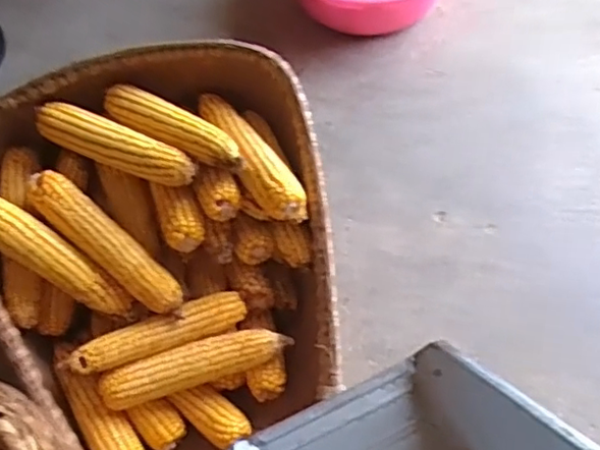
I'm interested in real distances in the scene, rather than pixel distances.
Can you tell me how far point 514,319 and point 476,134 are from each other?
1.166ft

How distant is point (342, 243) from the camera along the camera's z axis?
3.153ft

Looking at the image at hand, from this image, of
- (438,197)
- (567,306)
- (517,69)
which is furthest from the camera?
(517,69)

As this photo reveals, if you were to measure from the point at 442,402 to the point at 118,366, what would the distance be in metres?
0.387

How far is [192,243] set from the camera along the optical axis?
74.0 cm

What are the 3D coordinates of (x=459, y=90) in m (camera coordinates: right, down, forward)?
(0.291, -0.246, 1.151)

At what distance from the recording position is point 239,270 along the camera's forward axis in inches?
31.54

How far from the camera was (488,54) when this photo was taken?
122.3cm

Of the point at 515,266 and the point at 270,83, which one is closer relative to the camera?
the point at 270,83

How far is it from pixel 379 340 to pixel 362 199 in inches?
9.63

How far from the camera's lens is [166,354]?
2.429ft

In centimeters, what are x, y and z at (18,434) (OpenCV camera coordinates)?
(-23.5, 17.5, 51.0)

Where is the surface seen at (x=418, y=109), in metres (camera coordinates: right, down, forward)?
(0.211, -0.207, 1.125)

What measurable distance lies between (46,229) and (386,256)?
1.618ft

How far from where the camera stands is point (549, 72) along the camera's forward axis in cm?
118.6

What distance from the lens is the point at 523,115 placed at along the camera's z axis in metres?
1.110

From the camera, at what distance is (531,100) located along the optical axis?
1133mm

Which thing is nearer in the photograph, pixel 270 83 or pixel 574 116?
pixel 270 83

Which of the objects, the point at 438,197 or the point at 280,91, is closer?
the point at 280,91

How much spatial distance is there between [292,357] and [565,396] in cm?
35.4

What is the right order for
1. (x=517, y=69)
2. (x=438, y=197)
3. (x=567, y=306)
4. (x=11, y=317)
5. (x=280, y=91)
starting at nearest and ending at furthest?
(x=11, y=317) → (x=280, y=91) → (x=567, y=306) → (x=438, y=197) → (x=517, y=69)

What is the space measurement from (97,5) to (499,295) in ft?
3.142

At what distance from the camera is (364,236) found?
38.24 inches
